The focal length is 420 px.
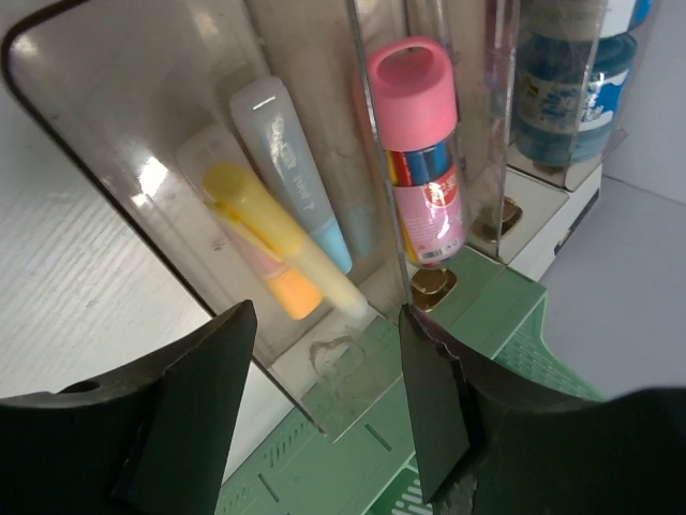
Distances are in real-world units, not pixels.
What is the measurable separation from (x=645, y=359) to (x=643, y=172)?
9.94 inches

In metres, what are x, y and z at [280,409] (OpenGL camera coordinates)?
(-0.047, -0.109, -0.314)

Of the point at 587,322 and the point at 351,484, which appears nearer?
the point at 351,484

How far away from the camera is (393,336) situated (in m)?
0.270

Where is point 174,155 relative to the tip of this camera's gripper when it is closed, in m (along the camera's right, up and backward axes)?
(-0.059, 0.058, -0.011)

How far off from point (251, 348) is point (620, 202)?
65.6cm

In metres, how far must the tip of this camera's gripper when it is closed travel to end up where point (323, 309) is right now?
0.135

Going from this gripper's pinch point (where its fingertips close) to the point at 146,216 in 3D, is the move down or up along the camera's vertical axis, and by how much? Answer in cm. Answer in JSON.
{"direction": "up", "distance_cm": 3.6}

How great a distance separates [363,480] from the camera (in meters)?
0.284

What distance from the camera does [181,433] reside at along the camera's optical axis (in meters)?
0.082

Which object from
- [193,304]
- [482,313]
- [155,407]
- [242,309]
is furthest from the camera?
[482,313]

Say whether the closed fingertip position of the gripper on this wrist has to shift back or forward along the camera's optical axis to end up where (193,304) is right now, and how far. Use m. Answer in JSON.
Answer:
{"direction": "forward", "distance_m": 0.057}

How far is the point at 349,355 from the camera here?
26.8cm

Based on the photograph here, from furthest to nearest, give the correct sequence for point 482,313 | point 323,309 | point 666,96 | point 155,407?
point 666,96 → point 482,313 → point 323,309 → point 155,407

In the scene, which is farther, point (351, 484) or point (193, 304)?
point (351, 484)

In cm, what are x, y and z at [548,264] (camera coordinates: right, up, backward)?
(30.8, -0.1, -62.7)

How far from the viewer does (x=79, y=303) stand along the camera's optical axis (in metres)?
0.167

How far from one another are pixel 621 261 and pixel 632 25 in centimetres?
44.6

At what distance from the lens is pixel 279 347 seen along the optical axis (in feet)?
0.897

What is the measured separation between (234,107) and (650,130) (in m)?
0.537

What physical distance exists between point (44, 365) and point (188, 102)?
0.121 metres

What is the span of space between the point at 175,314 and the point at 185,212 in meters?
0.054

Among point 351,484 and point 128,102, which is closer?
point 128,102

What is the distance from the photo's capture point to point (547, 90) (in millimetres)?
271

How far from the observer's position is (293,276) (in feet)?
0.685

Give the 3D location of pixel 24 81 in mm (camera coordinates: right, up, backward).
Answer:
(-93, 53, -121)

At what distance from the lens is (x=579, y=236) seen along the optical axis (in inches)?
24.71
